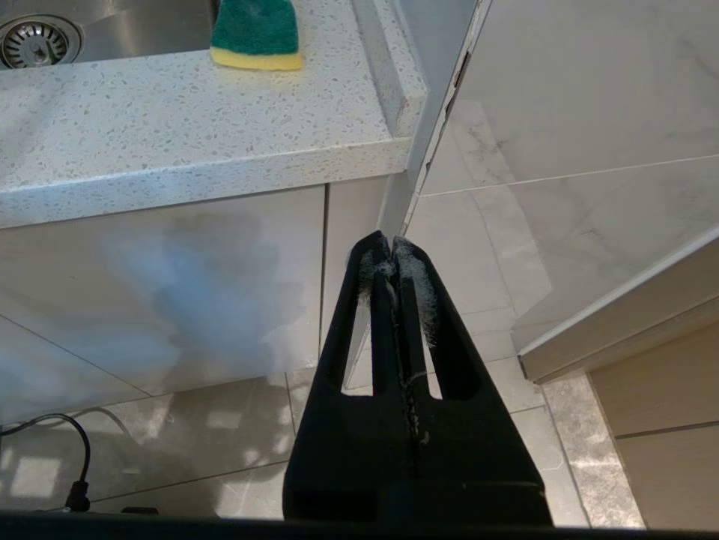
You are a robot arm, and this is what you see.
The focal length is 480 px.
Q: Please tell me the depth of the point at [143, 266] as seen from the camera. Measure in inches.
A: Depth: 16.8 in.
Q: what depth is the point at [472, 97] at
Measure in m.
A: I'd say 0.258 m.
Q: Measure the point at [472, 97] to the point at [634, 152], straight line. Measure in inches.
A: 6.5 in or so.
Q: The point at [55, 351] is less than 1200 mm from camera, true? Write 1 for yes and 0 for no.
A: 1
